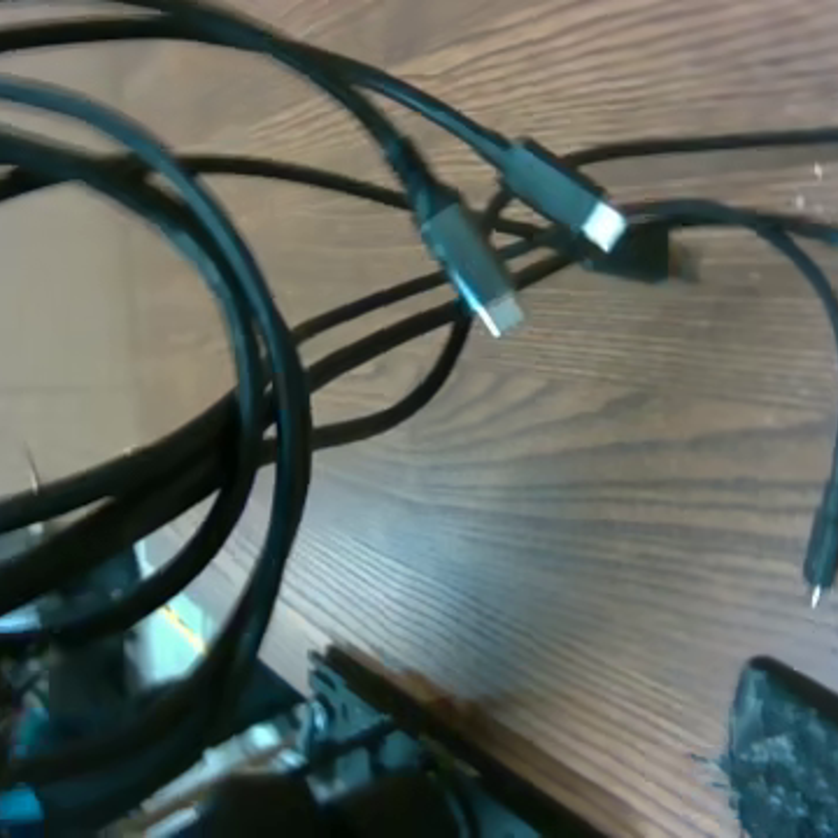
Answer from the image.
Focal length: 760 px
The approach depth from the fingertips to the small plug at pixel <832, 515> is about 142mm.
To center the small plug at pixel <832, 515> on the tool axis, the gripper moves 150mm to the right and 62mm down.
